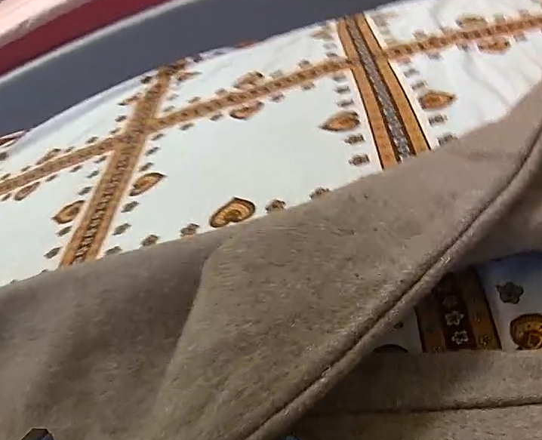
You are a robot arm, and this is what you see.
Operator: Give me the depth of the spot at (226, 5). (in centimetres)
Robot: It's about 101.4 cm away.
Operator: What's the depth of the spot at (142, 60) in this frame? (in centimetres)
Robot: I'd estimate 106.6 cm.
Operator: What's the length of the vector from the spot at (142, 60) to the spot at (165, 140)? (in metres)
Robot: That's roughly 0.709 m.
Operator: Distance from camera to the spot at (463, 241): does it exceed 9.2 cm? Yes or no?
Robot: Yes.
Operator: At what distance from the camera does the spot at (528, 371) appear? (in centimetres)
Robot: 16.8 cm, roughly.
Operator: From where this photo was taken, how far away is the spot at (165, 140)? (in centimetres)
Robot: Approximately 42.6 cm.
